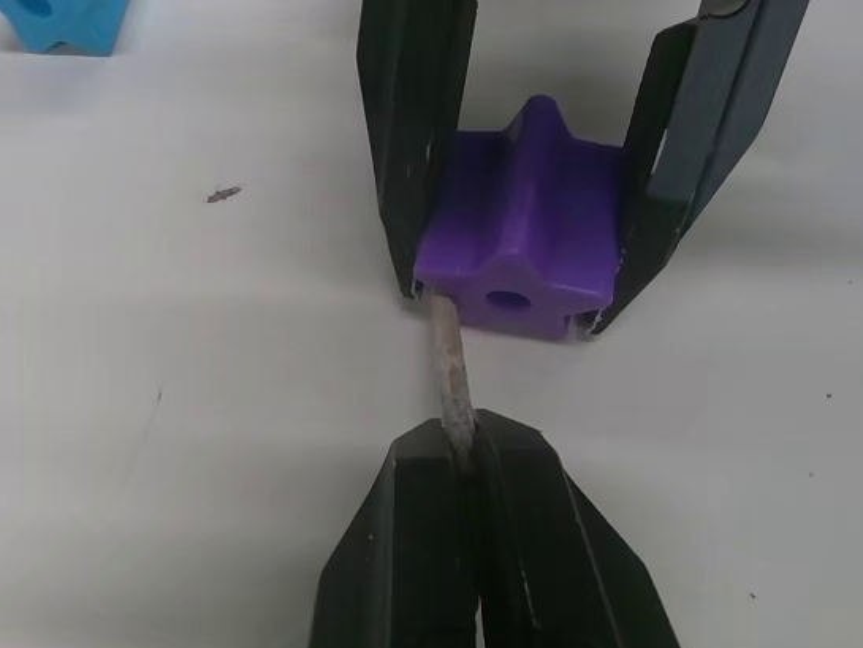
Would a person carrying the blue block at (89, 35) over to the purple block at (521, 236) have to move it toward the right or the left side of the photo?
right
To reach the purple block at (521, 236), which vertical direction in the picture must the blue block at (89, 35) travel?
down
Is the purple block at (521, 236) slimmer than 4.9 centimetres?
yes
